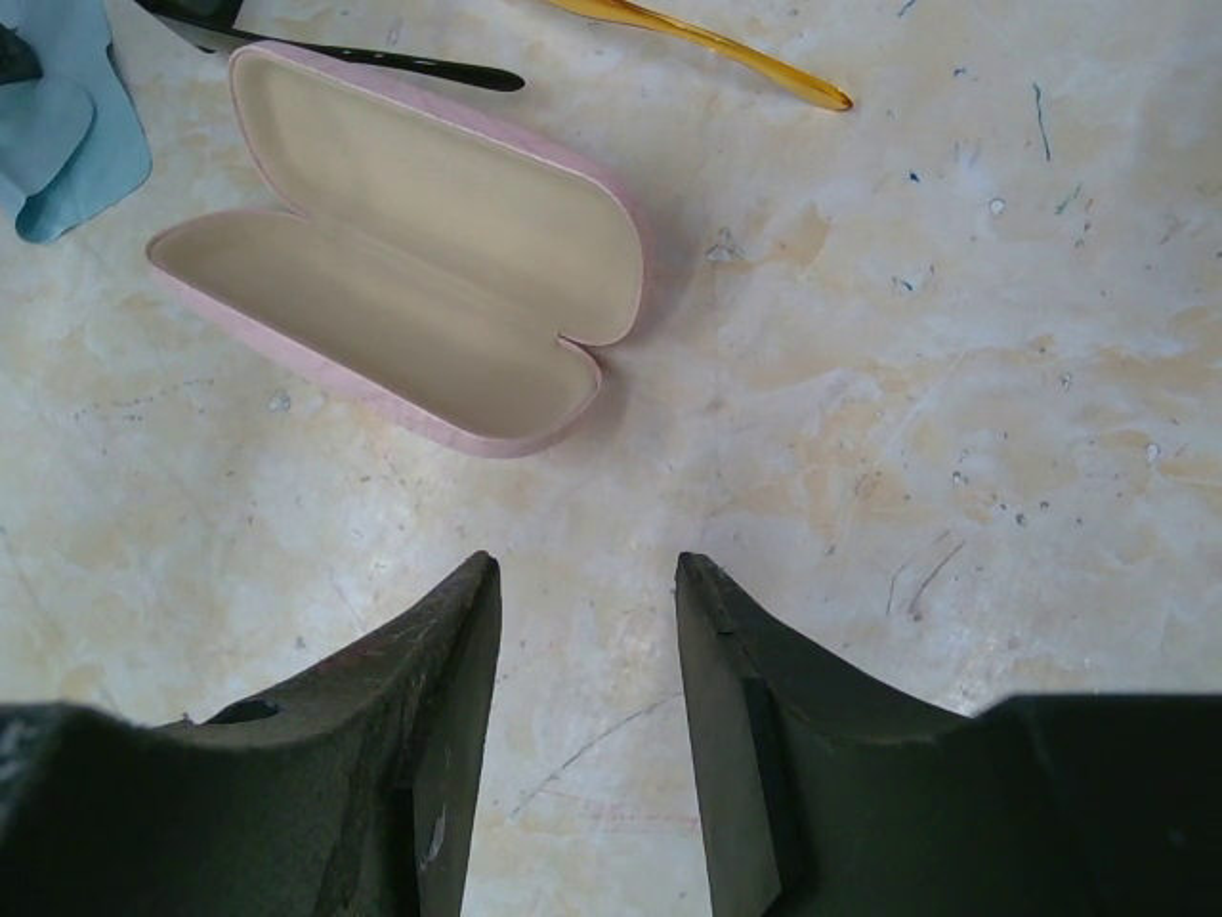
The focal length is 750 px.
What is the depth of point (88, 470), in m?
0.300
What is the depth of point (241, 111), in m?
0.254
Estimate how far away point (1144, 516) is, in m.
0.209
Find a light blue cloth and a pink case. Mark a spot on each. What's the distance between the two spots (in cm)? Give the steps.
Light blue cloth: at (73, 148), depth ~ 31.1 cm
Pink case: at (447, 266), depth ~ 26.7 cm
Gap across the image ~ 17.9 cm
Depth gap = 31.1 - 26.7 = 4.4 cm
Total distance = sqrt(gap across the image**2 + depth gap**2) = sqrt(17.9**2 + 4.4**2) = 18.4 cm
